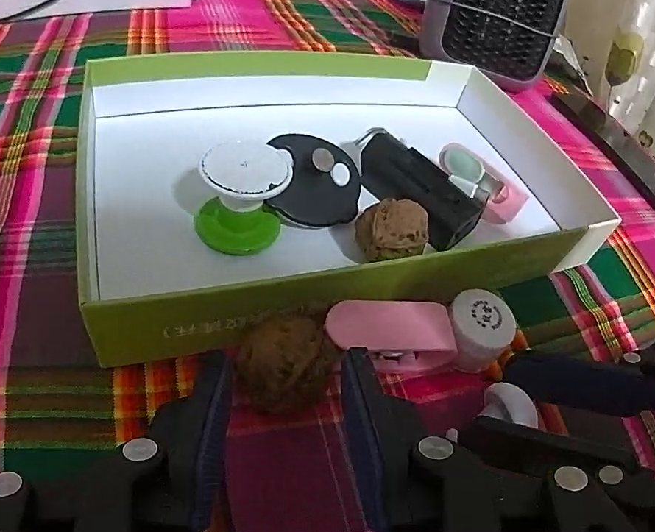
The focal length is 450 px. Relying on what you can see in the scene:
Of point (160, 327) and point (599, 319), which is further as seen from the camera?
point (599, 319)

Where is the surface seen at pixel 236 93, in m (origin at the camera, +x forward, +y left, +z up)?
(0.230, 0.048, 0.093)

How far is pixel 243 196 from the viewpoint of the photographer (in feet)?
0.486

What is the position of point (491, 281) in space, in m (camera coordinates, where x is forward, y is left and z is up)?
(0.184, -0.070, -0.007)

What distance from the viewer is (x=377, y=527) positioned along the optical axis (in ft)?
0.237

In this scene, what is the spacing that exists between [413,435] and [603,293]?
0.602 feet

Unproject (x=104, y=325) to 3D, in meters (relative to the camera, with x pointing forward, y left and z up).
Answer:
(0.113, 0.061, -0.017)

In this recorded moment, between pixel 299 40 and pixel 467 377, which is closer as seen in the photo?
pixel 467 377

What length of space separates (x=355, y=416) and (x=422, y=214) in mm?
99

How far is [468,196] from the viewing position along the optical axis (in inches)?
7.92

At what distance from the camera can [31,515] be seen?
57mm

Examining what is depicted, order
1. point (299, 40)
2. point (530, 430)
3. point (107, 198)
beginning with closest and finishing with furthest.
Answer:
point (530, 430) < point (107, 198) < point (299, 40)

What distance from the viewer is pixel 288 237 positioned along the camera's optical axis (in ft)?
0.600

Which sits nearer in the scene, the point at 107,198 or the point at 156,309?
the point at 156,309

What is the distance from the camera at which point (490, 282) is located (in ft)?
0.602

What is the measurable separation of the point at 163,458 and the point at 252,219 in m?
0.109

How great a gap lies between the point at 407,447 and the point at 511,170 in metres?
0.226

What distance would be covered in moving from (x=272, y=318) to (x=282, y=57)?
0.155 metres

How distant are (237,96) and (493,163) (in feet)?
0.518

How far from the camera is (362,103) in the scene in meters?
0.267

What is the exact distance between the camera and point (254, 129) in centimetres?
22.7

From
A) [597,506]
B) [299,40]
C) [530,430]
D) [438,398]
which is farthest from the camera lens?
[299,40]

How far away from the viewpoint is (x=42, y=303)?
0.137 metres
